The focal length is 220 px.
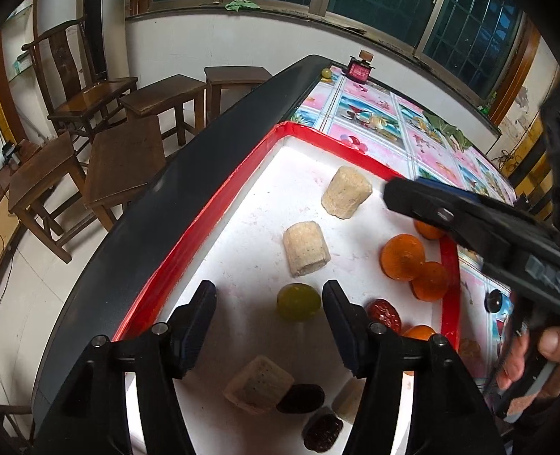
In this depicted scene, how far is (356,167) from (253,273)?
15.0cm

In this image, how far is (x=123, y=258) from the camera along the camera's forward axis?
0.127 m

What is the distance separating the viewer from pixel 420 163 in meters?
0.291

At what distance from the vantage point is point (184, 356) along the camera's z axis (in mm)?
64

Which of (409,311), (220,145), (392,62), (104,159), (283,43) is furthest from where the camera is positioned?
(283,43)

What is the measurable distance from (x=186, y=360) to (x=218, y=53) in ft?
5.186

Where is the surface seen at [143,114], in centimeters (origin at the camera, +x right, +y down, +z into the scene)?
(-54.8, -46.0, 69.2)

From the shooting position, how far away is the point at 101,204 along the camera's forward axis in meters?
0.460

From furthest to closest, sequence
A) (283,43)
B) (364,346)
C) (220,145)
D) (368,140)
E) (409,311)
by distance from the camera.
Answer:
(283,43) → (368,140) → (220,145) → (409,311) → (364,346)

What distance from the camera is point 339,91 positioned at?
0.376 m

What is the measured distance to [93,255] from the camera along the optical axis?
0.399ft

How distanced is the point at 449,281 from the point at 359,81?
1.679 ft

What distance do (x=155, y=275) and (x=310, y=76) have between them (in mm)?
471

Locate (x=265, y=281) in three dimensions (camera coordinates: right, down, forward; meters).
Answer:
(-0.009, 0.035, 0.141)

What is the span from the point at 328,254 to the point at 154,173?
1.818 ft

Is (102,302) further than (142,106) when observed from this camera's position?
No

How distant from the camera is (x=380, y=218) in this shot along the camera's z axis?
19.6 cm

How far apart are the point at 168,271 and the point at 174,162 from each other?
119 millimetres

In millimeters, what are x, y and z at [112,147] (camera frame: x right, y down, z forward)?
(-539, -262, 539)

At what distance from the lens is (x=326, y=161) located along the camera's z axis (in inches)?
8.60

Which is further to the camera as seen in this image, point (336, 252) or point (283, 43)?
point (283, 43)

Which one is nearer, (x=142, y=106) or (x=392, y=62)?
(x=142, y=106)

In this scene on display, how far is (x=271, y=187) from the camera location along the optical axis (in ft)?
0.614
